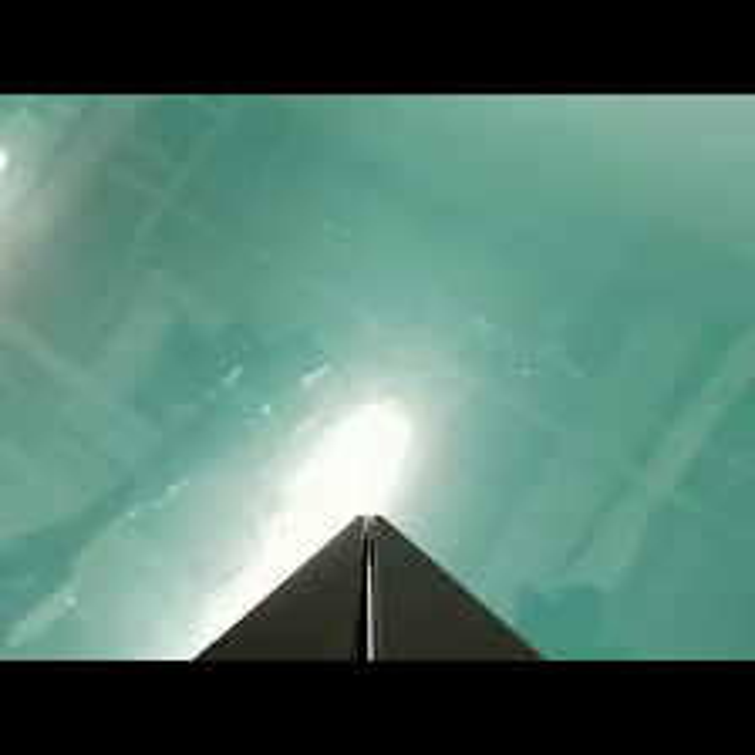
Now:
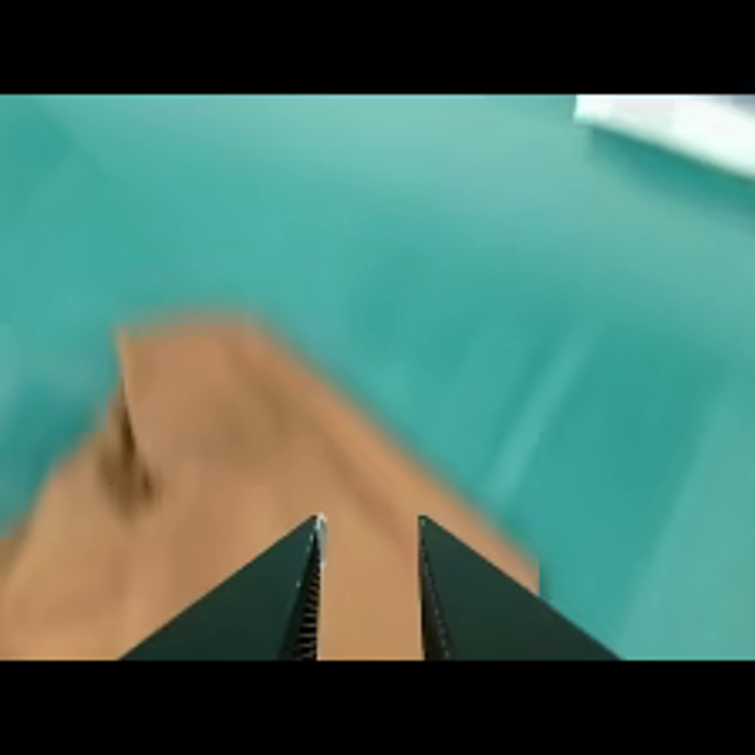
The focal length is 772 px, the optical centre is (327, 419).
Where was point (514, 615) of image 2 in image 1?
on the gripper
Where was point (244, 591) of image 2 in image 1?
on the gripper
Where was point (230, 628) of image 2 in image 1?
on the gripper
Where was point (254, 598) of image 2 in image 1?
on the gripper
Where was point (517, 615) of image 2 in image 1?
on the gripper
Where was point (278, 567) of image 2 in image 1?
on the gripper
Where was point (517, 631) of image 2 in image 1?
on the gripper
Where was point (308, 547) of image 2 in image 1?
on the gripper
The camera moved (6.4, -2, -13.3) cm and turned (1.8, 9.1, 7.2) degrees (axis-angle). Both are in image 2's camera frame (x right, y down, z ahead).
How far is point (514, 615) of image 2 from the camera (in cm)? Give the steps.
Match in image 1: it moves with the camera, so can't triangulate
Depth by eye ≈ 11.7 cm
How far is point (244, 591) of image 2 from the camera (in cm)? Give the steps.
Match in image 1: it moves with the camera, so can't triangulate
Depth by eye ≈ 12.7 cm
